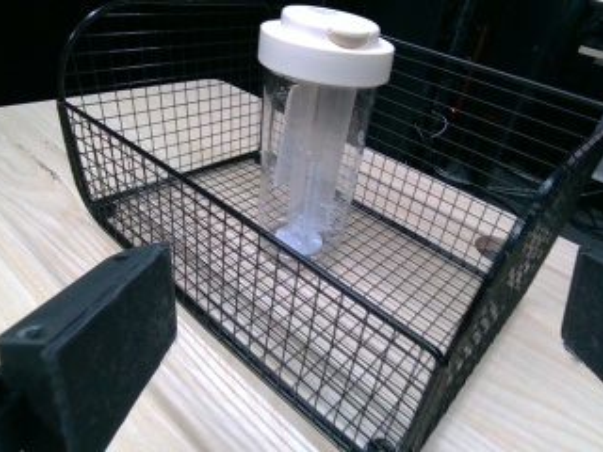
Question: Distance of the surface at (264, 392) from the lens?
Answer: Roughly 24.5 centimetres from the viewpoint.

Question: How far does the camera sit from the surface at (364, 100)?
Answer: 25.5 centimetres, roughly.

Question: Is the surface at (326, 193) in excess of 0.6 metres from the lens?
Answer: no

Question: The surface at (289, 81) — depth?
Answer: Maybe 24.4 centimetres.

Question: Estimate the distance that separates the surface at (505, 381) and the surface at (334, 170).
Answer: Straight line: 18.4 centimetres.

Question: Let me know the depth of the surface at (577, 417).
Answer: The depth is 25.2 centimetres.

